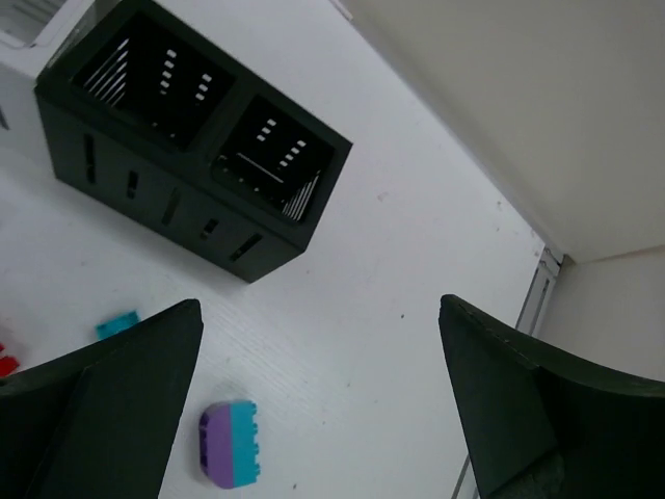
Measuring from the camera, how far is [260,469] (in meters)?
0.33

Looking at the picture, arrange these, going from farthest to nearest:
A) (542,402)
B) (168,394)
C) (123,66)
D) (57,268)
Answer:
(57,268)
(123,66)
(168,394)
(542,402)

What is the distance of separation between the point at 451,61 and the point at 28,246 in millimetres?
536

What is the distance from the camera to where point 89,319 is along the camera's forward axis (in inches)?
12.88

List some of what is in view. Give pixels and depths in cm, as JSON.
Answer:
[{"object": "black container", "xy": [157, 199], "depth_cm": 30.2}]

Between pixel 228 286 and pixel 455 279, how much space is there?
29.9cm

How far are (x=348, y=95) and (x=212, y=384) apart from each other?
381 millimetres

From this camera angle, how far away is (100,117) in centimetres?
24.6

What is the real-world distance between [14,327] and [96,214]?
106mm

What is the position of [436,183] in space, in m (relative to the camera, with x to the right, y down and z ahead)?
(0.141, -0.095, 0.567)

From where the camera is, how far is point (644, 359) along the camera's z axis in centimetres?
49.1

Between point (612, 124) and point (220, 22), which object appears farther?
point (612, 124)

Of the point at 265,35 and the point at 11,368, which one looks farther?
the point at 265,35

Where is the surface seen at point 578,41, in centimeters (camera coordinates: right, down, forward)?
(27.9, -24.2, 46.5)

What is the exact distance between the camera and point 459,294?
53.4cm

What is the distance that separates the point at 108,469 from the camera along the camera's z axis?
0.288 feet

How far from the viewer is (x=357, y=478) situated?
1.319ft

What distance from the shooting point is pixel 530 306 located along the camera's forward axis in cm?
61.3
